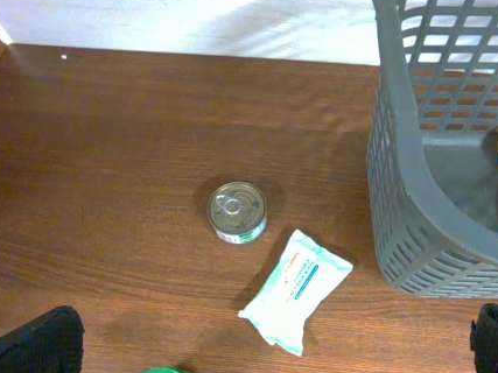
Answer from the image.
The axial distance from the jaws to the small tin can seen at (237,205) is 14.1in.
The Euclidean distance from the gripper fingertips to the mint wipes pack is 14.2in.
Taken left-right from the claw, the small tin can seen at (237,205) is located 2.7in left.
